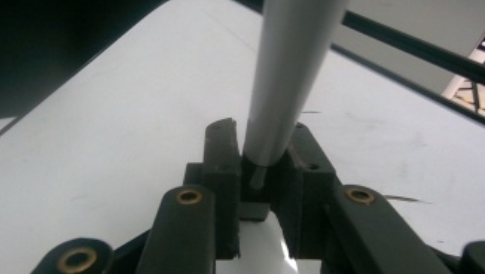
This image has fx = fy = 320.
Operator: ok so the white pen-like stick @ 291,54 and pixel 449,232, which one is further away from the camera in this shot
Robot: pixel 449,232
Operator: Quick check: how far is pixel 259,172 from pixel 139,149?
Robot: 7.2 cm
Operator: Which of pixel 420,28 and pixel 173,163 is the camera farther from?
Robot: pixel 420,28
Operator: Pixel 169,17 vs pixel 139,149, which is nearer the lens?
Robot: pixel 139,149
Operator: Is pixel 134,108 out past 7 cm from the camera?
Robot: yes
